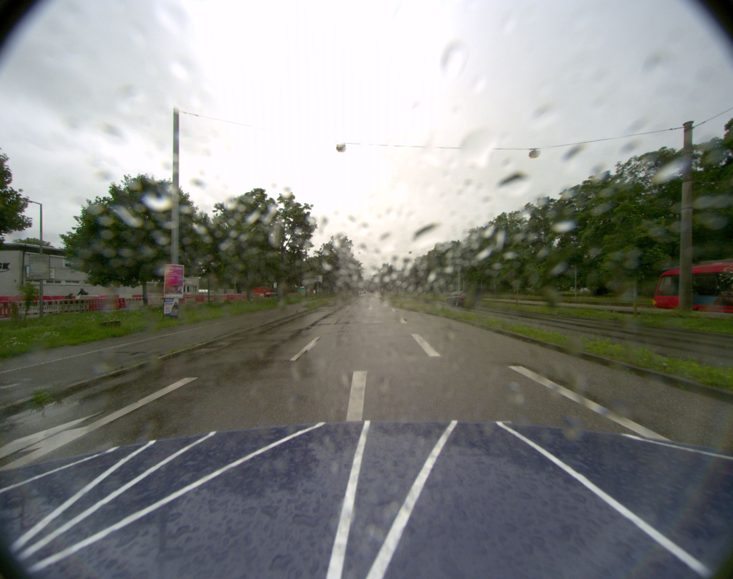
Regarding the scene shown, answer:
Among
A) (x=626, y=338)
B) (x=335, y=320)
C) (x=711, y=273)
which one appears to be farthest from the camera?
(x=711, y=273)

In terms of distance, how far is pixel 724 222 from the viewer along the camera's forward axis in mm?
26132

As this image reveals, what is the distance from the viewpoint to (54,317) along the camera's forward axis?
1493cm

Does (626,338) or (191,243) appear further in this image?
(191,243)

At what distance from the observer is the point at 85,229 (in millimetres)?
16924

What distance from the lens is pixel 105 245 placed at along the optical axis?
55.0 feet

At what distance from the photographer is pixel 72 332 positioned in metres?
8.30

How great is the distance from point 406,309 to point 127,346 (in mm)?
15781

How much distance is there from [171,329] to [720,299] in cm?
3086

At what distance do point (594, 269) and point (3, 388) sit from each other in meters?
46.8

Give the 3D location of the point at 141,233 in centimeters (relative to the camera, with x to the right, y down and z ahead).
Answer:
(-1633, -422, 1857)

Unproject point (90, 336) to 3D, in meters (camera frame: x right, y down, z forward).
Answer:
(-9.17, 1.46, 8.51)

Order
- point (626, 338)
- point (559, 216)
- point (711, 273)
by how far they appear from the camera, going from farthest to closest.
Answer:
1. point (559, 216)
2. point (711, 273)
3. point (626, 338)

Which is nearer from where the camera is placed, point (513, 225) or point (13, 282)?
point (13, 282)

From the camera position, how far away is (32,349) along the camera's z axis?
6.92 meters

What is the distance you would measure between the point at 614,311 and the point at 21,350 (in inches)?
1049

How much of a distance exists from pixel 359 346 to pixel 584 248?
3787 centimetres

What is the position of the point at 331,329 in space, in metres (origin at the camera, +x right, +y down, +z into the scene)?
(-1.61, 1.63, 11.22)

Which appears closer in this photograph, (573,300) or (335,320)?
(335,320)

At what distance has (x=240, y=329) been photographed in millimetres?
11264

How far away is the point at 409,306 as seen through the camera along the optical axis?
2095 centimetres

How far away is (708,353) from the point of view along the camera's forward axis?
268 inches

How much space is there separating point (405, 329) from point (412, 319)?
135 inches
